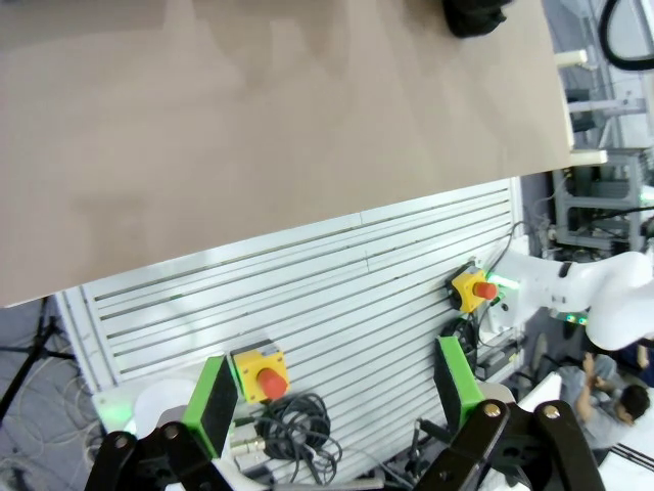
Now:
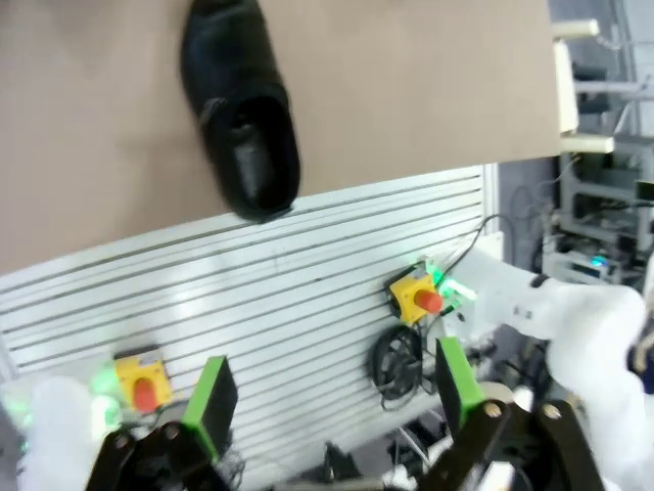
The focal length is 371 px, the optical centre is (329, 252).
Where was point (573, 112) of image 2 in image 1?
[571, 130]
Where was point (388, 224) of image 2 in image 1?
[446, 230]
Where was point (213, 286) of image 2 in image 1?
[318, 285]
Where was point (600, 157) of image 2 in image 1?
[589, 171]
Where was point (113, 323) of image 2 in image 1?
[229, 322]
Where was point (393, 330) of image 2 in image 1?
[454, 322]
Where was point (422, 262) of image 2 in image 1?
[472, 261]
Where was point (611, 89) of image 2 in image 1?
[595, 107]
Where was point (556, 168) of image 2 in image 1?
[550, 186]
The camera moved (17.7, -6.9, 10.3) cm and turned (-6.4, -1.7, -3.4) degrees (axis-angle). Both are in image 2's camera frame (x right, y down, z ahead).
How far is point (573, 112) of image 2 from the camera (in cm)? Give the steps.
In image 1: (571, 130)
Lens distortion: too large to triangulate
Depth by eye ~ 99.8 cm
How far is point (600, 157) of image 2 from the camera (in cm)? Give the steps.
In image 1: (589, 171)
Lens distortion: too large to triangulate
Depth by eye ~ 187.7 cm
